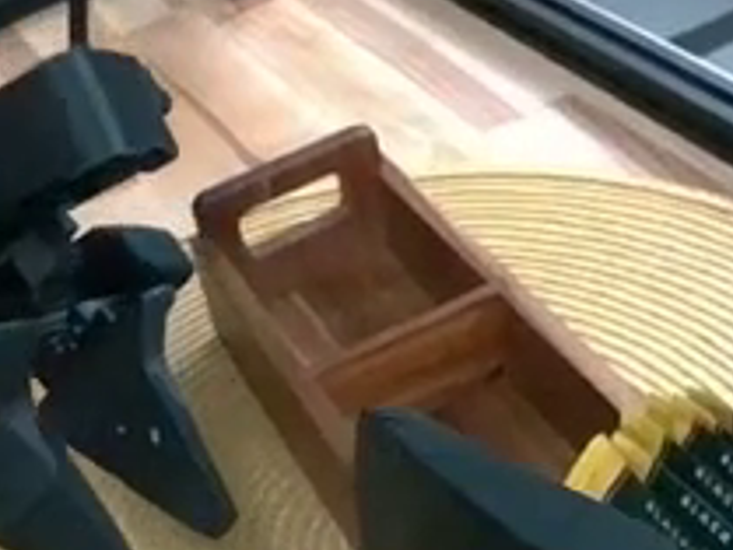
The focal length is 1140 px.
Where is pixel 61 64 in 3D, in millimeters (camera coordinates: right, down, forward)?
(-81, -57, 297)

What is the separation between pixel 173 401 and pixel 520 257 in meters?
0.159

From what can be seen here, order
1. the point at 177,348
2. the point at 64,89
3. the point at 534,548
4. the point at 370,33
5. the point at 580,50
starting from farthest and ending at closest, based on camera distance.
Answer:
the point at 370,33, the point at 580,50, the point at 177,348, the point at 64,89, the point at 534,548

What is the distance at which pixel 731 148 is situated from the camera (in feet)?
1.577

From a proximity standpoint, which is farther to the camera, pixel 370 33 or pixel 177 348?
pixel 370 33

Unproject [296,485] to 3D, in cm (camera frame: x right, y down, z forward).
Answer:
(-2.4, 6.9, 38.2)

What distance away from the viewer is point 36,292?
317 mm

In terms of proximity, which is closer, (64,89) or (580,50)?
(64,89)

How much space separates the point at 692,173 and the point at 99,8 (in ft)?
1.135

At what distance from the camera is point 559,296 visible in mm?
434

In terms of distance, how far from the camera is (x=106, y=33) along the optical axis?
24.79 inches

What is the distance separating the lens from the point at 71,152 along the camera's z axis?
0.296 m

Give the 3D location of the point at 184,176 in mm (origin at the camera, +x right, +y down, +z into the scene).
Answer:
(-83, -45, 519)

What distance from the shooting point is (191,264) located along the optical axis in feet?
1.254

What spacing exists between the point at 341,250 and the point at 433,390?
0.076 metres

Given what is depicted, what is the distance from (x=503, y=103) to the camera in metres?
0.528

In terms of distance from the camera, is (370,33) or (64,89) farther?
(370,33)

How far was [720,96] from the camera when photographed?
49.2cm

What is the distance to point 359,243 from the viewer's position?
42.9 centimetres

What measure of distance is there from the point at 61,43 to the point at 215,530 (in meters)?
0.373

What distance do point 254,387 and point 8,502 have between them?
14.1 centimetres

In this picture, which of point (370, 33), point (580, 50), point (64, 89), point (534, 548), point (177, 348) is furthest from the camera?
point (370, 33)

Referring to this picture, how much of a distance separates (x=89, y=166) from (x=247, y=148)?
23.6 centimetres
